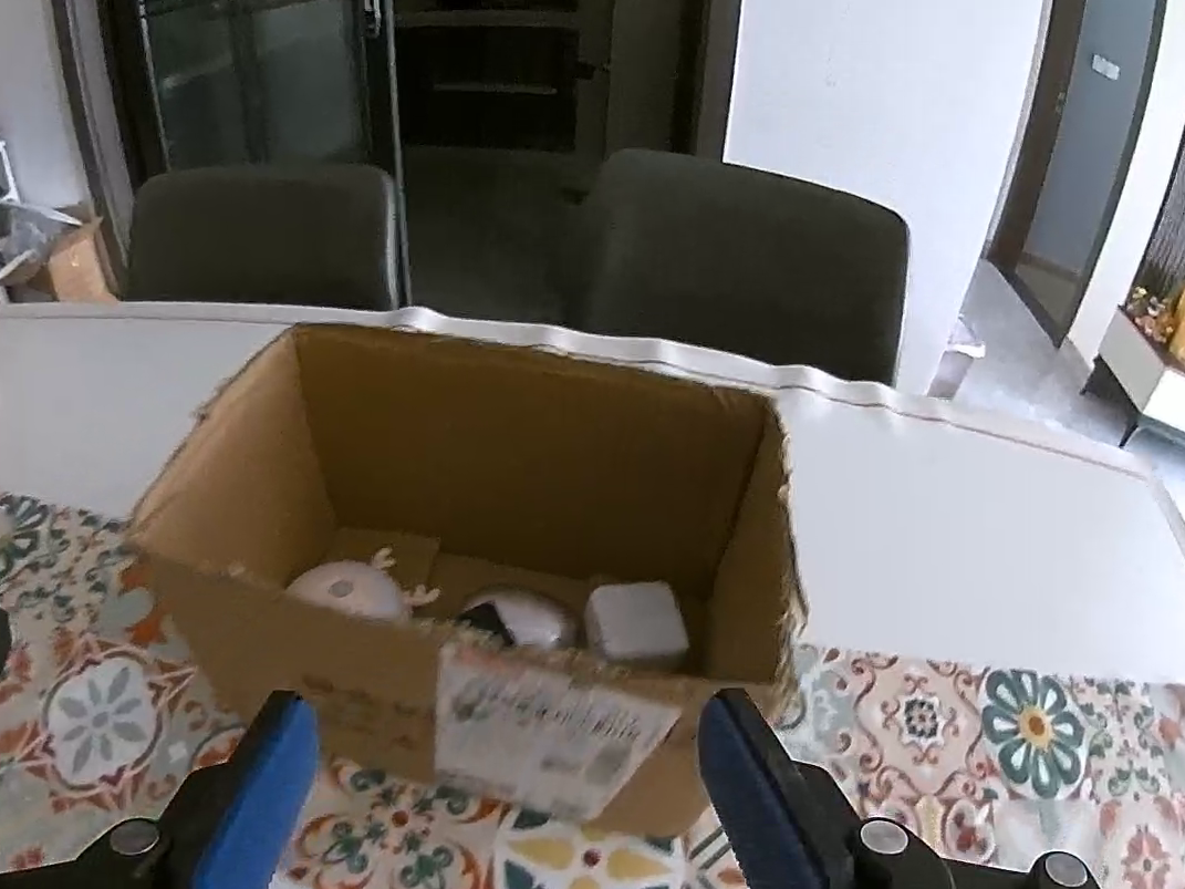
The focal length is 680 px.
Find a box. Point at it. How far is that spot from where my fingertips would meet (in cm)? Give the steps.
Where the fingertips would meet: pixel (511, 711), depth ~ 12.9 cm
Box: pixel (475, 463), depth ~ 35.0 cm
Ahead = object depth - fingertip depth = 35.0 - 12.9 = 22.1 cm
Right of the fingertips ~ -1.7 cm
Down from the fingertips ~ -6.7 cm
Total distance = sqrt(ahead**2 + right**2 + down**2) = sqrt(22.1**2 + (-1.7)**2 + (-6.7)**2) = 23.2 cm
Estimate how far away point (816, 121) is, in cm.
104.9
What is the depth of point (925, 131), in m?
0.987
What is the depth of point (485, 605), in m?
0.343
